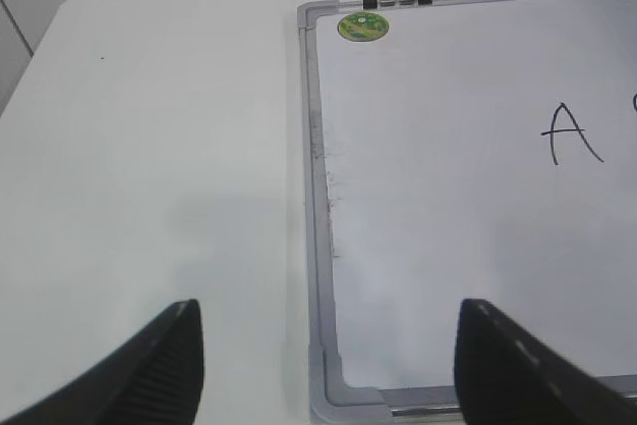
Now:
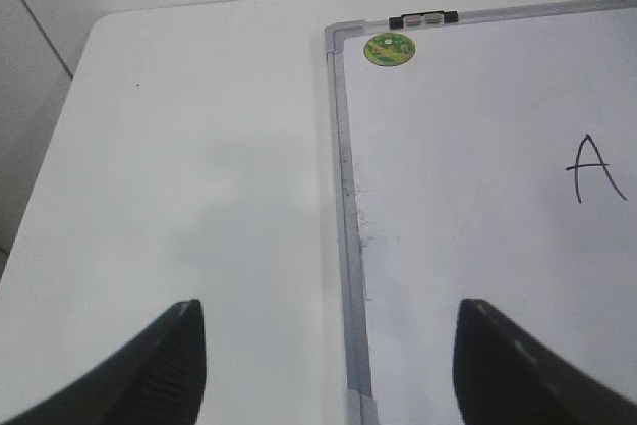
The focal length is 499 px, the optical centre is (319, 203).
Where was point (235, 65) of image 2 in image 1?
[205, 40]
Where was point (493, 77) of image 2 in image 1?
[466, 52]
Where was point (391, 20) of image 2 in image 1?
[365, 1]
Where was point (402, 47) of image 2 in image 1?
[376, 25]
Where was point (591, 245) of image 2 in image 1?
[568, 203]
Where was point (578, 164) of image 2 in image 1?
[553, 130]
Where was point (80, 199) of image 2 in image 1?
[32, 162]
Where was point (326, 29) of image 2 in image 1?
[299, 7]
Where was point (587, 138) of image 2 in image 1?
[562, 106]
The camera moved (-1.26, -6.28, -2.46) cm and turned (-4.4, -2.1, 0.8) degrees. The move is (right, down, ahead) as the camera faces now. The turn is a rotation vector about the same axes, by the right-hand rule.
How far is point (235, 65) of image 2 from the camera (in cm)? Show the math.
Match in image 1: (205, 40)
Lens distortion: small
Without the rotation = (205, 40) rotated by (4.4, 2.1, -0.8) degrees = (219, -1)
Parallax in y = -1 − 65 = -66 px
Pixels from centre = -1 − 203 = -204 px
Depth = (focal length × move down − pixels from centre × move ahead) / parallax = (499 × (-6.28) − (-204) × (-2.46)) / (-66) = (-3133.72 − 501.84) / (-66) = -3635.56 / (-66) = 55.1 cm
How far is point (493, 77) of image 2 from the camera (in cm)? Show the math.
Match in image 1: (466, 52)
Lens distortion: small
Without the rotation = (466, 52) rotated by (4.4, 2.1, -0.8) degrees = (488, 5)
Parallax in y = 5 − 77 = -72 px
Pixels from centre = 5 − 203 = -198 px
Depth = (focal length × move down − pixels from centre × move ahead) / parallax = (499 × (-6.28) − (-198) × (-2.46)) / (-72) = (-3133.72 − 487.08) / (-72) = -3620.8 / (-72) = 50.3 cm
